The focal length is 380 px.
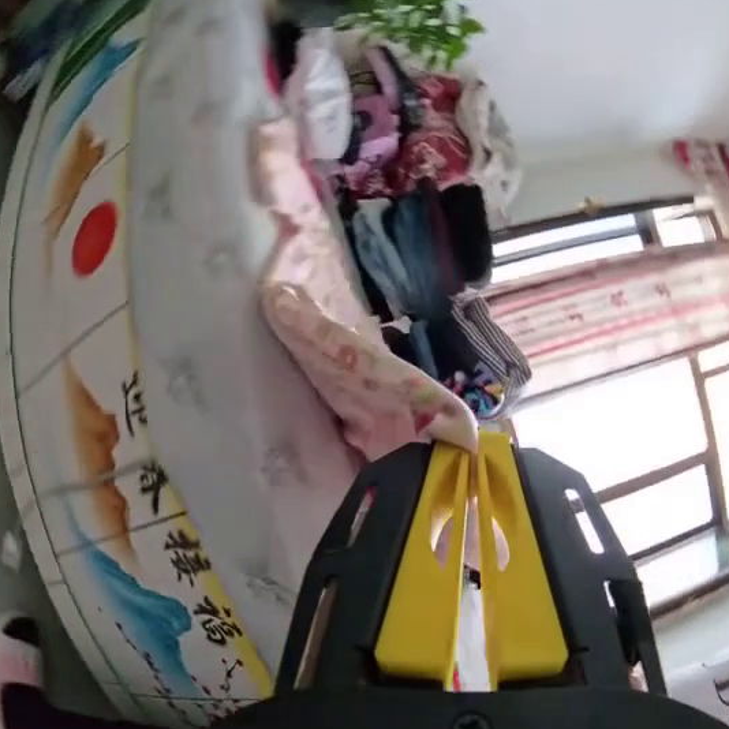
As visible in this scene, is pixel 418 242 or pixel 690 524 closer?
pixel 418 242

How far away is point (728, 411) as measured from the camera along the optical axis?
5.764 ft

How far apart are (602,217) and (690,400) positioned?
1327 mm

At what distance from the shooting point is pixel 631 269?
184.8 centimetres

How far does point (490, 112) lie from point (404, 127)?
21.82 inches

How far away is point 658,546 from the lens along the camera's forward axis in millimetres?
1796

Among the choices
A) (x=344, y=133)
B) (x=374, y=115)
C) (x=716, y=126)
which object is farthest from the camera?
(x=716, y=126)

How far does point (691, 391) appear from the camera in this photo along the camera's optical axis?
184.5 cm

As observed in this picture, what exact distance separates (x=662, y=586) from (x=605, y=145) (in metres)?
2.810

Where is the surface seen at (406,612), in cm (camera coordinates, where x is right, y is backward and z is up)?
(0.6, -6.3, -4.6)

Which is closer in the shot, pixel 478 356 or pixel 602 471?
pixel 478 356

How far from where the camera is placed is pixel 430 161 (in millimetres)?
1292

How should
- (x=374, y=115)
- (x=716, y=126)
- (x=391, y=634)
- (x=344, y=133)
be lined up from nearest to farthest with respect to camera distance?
(x=391, y=634), (x=344, y=133), (x=374, y=115), (x=716, y=126)

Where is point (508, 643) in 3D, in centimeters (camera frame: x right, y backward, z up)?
(2.3, -5.2, -4.9)

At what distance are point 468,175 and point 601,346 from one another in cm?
121.1

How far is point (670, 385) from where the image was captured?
188.5cm

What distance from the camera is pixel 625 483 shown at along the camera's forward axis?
6.350 feet

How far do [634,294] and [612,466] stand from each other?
1080 mm

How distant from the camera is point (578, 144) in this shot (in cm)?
181.4

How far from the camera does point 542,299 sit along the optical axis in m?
1.960

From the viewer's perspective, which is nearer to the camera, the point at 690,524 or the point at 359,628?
the point at 359,628

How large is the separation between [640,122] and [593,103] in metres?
0.415

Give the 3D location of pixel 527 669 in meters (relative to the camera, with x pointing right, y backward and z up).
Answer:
(0.025, -0.047, -0.052)
